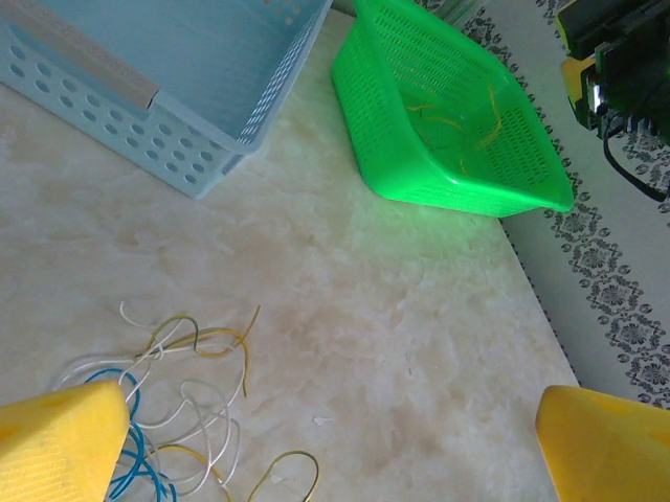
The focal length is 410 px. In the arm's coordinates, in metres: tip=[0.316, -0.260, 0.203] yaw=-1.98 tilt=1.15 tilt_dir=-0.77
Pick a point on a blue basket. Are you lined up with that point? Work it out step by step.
Blue basket: at (180, 84)
Where the gripper would land if it went straight down: (114, 464)
Error right in the image ~ -0.028 m (as if seen from straight overhead; perspective puts the point's pixel right of the landing spot)
Error up in the image ~ 0.288 m
Image right, in the arm's axes = (cos(yaw), sin(yaw)) = (cos(-1.98), sin(-1.98)) = (-0.398, -0.917)
Image up, in the arm's axes = (-sin(yaw), cos(yaw)) = (0.917, -0.398)
Move = error right * image right + error up * image up = -0.028 * (-0.398, -0.917) + 0.288 * (0.917, -0.398) = (0.275, -0.089) m
Goal = tip + move = (0.316, -0.260) + (0.275, -0.089) = (0.591, -0.349) m
Distance to move = sqrt(0.275**2 + (-0.089)**2) = 0.289 m
Lined up (within 0.02 m)? 0.289 >= 0.02, so no
